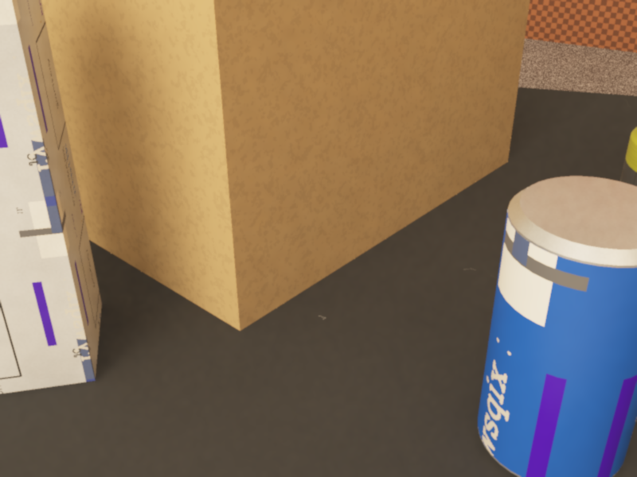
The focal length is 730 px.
depth of the can at (564,331)
1) 27.1 cm 2) 59.0 cm
1
Compute the depth of the spot at (21,5) in camera coordinates.
1) 12.7 cm 2) 29.4 cm 3) 44.6 cm 4) 19.3 cm
2
Need to know the nearer one: the spot at (521,244) or the spot at (461,62).
1) the spot at (521,244) 2) the spot at (461,62)
1
Say which is nearer to the lens: the spot at (171,265) or the spot at (455,114).
1) the spot at (171,265) 2) the spot at (455,114)
1
Give me the range from the camera to the spot at (539,353).
1) 28.1 cm 2) 42.2 cm
1
What's the distance to the spot at (113,190) from the camera position?
1) 44.8 cm 2) 31.8 cm
1
